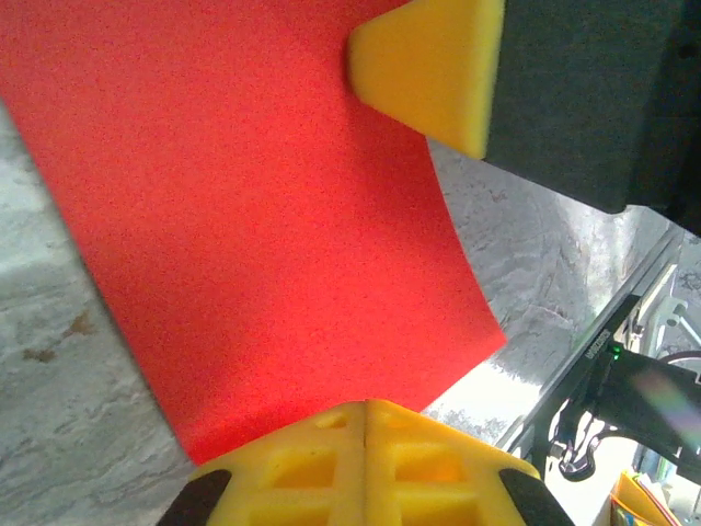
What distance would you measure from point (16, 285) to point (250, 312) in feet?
0.15

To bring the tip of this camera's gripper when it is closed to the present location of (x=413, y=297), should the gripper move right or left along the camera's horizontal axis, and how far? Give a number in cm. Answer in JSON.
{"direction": "right", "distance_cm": 1.9}

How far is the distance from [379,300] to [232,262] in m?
0.06

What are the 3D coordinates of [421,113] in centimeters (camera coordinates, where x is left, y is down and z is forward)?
(-1.4, -3.3, 9.3)

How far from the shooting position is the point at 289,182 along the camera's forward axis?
102 millimetres

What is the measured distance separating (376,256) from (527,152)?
5.7cm

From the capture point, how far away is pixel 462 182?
15.5cm

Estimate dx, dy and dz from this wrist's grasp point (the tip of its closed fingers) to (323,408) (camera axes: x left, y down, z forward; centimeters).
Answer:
(1.1, 0.9, 3.9)

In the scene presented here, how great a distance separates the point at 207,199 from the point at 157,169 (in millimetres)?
12

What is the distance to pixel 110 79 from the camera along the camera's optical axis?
0.07 m

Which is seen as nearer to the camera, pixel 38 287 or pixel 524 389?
pixel 38 287

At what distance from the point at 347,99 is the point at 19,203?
2.89 inches

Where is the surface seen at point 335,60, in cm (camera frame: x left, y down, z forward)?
(0.5, -4.9, 10.4)

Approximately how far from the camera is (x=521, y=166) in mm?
89

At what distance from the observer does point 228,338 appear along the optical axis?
0.330ft

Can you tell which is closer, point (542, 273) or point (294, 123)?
point (294, 123)

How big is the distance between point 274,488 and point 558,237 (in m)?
0.22

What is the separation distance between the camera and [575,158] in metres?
0.09

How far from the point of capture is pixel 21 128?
0.214 ft

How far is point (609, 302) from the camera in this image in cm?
35.6

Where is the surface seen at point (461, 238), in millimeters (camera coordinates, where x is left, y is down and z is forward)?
(-40, -10, 164)

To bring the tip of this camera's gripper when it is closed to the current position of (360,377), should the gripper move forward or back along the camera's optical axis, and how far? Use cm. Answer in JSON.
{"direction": "forward", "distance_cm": 4.9}

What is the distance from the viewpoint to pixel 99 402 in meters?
0.08

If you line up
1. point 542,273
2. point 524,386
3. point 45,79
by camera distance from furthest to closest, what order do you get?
point 524,386, point 542,273, point 45,79

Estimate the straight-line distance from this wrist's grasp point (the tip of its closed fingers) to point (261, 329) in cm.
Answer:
3.4

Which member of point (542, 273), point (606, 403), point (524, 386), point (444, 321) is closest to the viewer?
point (444, 321)

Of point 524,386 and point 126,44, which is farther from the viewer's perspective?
point 524,386
